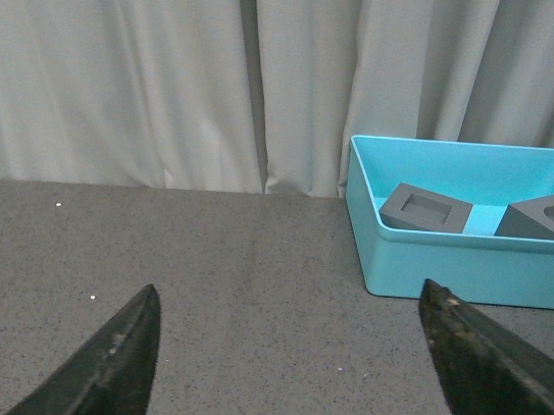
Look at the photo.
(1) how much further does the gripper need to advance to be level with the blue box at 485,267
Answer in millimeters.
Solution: 268mm
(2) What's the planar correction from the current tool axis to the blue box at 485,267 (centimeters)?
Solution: right 25cm, down 19cm
